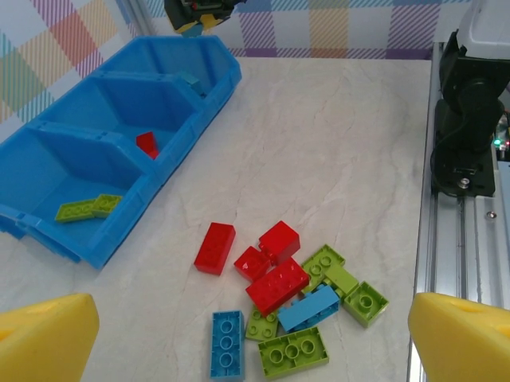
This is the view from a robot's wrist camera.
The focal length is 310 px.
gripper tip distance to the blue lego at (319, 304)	9.7 inches
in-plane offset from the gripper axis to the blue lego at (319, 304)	2.7 inches right; 6.6 inches down
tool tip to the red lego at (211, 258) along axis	9.6 inches
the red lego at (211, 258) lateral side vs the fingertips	left
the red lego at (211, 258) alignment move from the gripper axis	1.9 inches left; 6.7 inches down
